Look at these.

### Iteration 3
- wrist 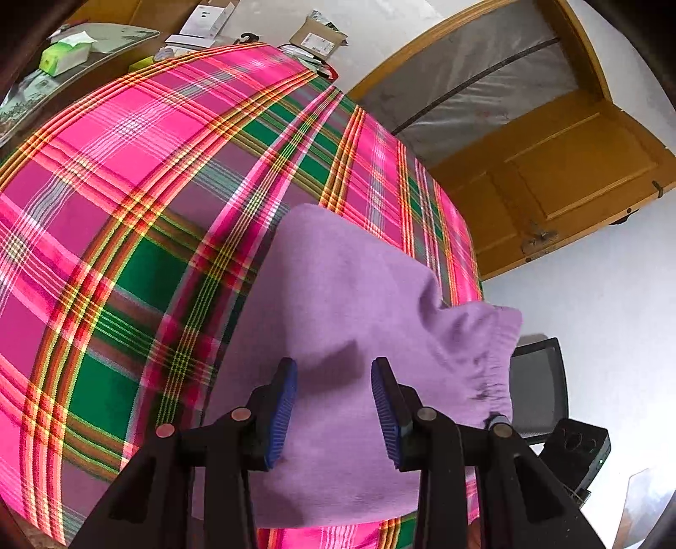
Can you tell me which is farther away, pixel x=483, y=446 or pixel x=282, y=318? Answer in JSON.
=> {"result": "pixel x=282, y=318"}
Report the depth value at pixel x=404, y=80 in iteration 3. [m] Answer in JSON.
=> {"result_m": 1.084}

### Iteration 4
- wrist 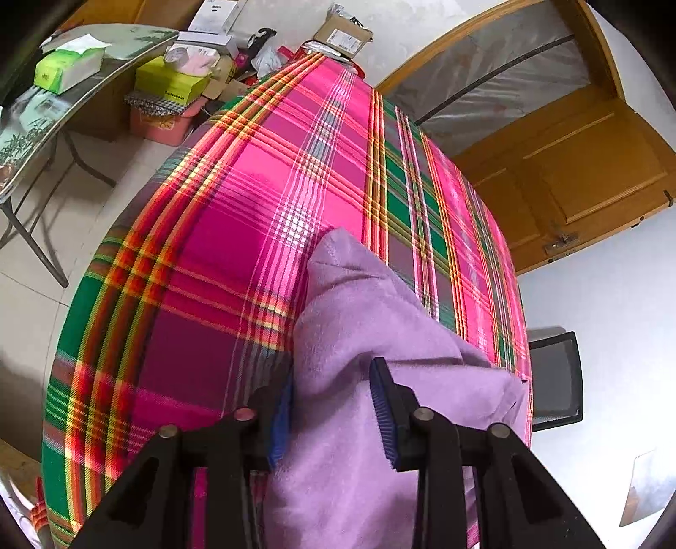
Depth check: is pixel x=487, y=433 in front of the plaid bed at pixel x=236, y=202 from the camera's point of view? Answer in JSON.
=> {"result": true}
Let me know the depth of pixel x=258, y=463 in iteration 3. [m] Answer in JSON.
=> {"result_m": 0.063}

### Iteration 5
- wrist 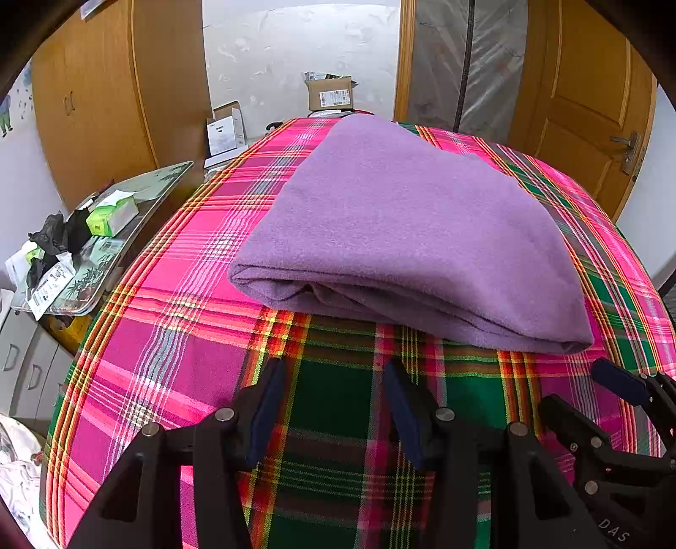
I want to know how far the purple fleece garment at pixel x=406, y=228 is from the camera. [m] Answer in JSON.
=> {"result_m": 0.140}
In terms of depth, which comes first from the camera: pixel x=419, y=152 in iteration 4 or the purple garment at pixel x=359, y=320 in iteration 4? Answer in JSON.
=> {"result": "purple garment at pixel x=359, y=320 in iteration 4"}
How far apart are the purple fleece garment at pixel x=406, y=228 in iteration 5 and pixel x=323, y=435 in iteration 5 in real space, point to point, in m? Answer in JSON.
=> {"result_m": 0.116}
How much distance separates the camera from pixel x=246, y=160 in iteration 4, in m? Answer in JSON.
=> {"result_m": 0.152}
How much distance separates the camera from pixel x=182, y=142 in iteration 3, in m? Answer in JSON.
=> {"result_m": 0.166}
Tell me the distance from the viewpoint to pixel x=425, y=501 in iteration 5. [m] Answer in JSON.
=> {"result_m": 0.084}
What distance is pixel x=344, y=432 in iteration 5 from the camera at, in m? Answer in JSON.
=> {"result_m": 0.108}
